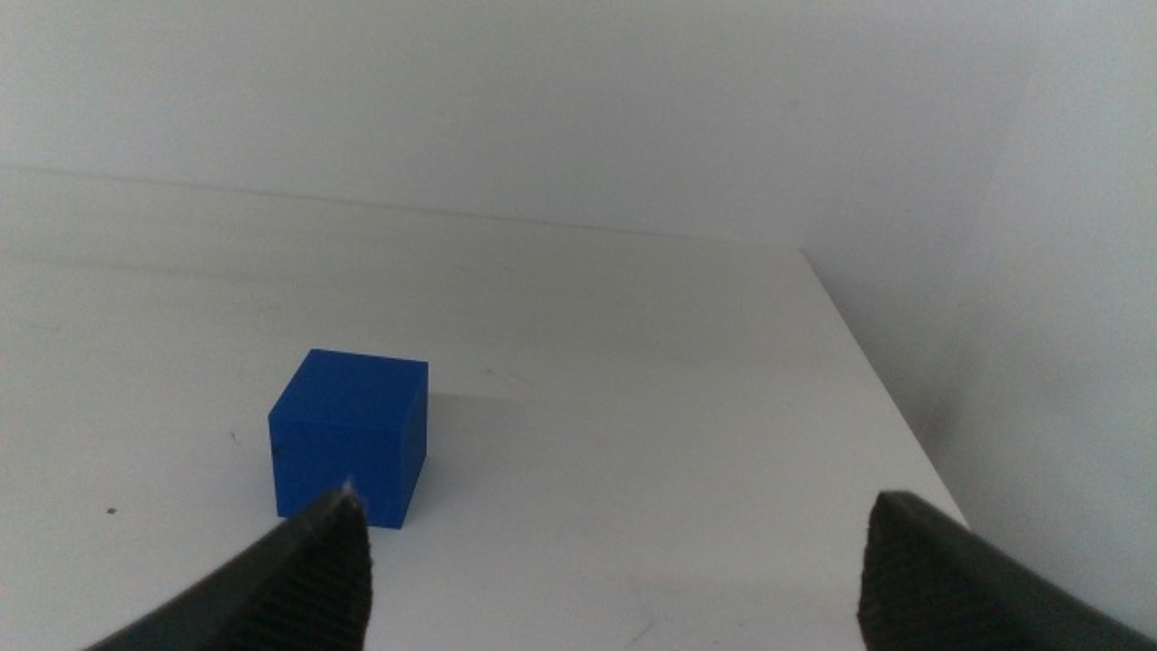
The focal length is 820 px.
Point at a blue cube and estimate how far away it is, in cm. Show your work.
Pixel: (353, 434)
Edge pixels: (270, 429), (425, 446)
Size in the image = √((425 - 270)² + (446 - 429)²) = 156 px
Real size ≈ 6.6 cm
Distance from the camera = focal length × real size / size in the image = 820 × 6.6 / 156 = 34.7 cm
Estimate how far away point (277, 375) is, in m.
0.429
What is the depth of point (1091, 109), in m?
0.548
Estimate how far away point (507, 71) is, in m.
0.601
